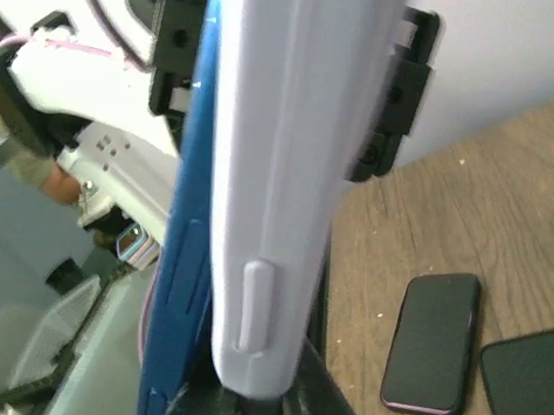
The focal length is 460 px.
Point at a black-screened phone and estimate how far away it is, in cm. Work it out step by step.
Pixel: (424, 381)
Endpoints: (394, 336), (471, 348)
Span in the image = sqrt((471 - 394)**2 + (348 - 336)**2) = 78 px
Physical span ~ 7.4 cm
Distance from the camera = focal length * physical span / span in the image = 460 * 7.4 / 78 = 43.6 cm
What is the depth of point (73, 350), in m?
0.92
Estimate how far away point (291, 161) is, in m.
0.05
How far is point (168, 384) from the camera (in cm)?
7.9
